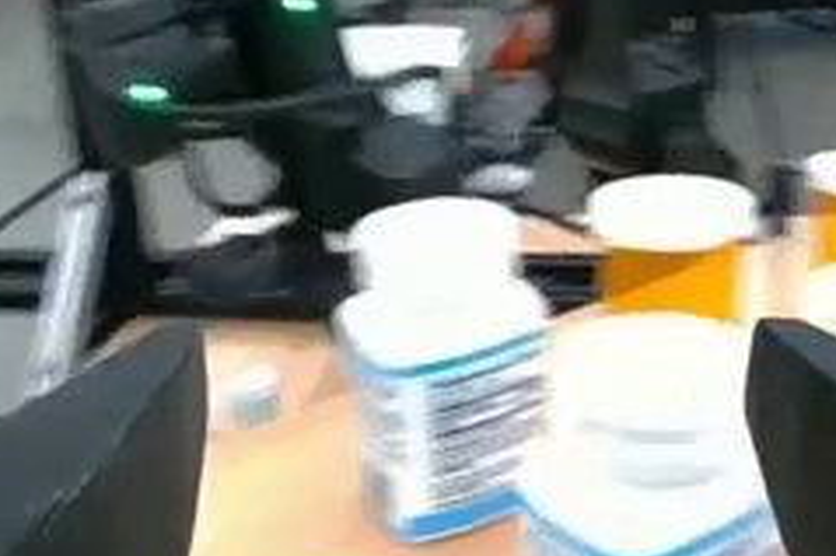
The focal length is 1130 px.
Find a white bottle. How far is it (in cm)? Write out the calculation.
Location: (442, 323)
Opposite edges: (417, 201), (481, 523)
Apparent size = sqrt((481 - 417)^2 + (523 - 201)^2) = 328 px
Physical size ≈ 8.7 cm
Depth = focal length * physical size / apparent size = 1130 * 8.7 / 328 = 30.0 cm
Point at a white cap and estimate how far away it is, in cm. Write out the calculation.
Location: (666, 211)
Opposite edges: (589, 213), (757, 213)
Apparent size = 757 - 589 = 168 px
Physical size ≈ 4.8 cm
Depth = focal length * physical size / apparent size = 1130 * 4.8 / 168 = 32.3 cm
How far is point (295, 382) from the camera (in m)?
0.678
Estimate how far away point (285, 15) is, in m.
0.532
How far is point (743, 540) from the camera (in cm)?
21.3
